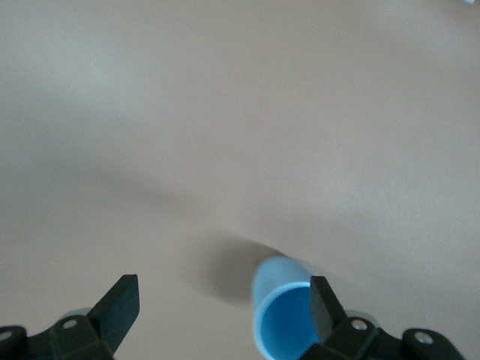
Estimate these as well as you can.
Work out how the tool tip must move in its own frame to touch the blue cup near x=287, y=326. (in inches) 2.1 in right, 3.5 in down and 4.4 in forward
